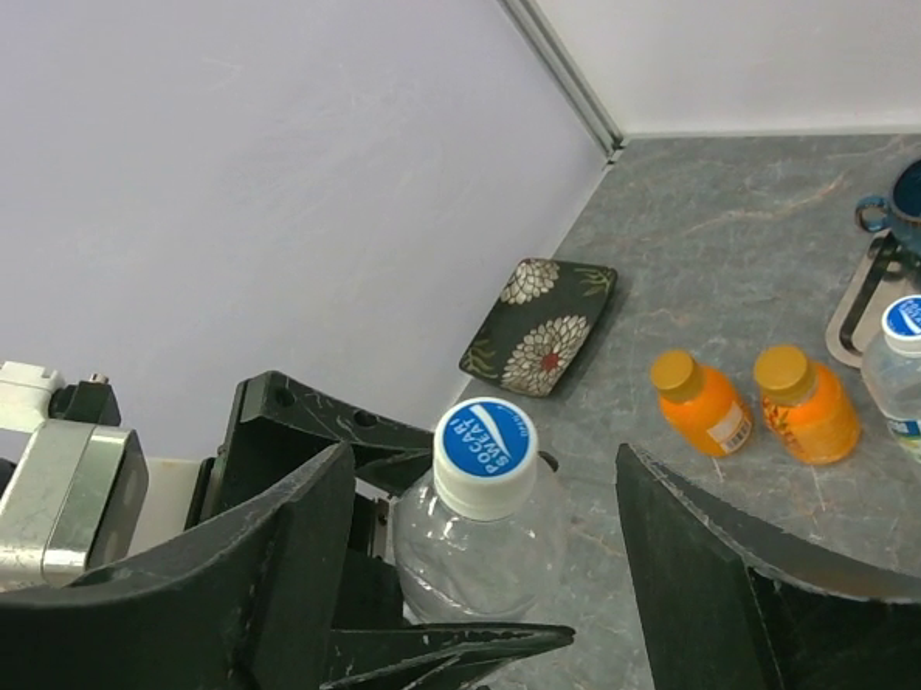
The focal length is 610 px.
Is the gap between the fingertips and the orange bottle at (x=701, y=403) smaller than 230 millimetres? Nope.
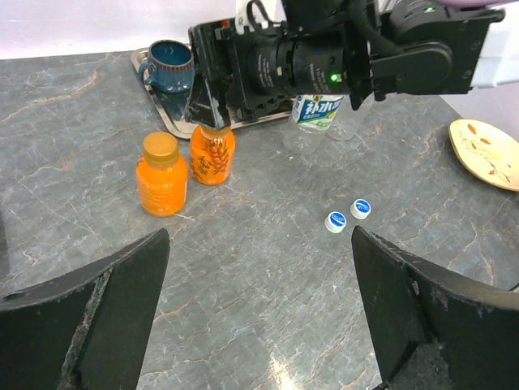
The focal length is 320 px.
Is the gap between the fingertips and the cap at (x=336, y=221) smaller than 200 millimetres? Nope.
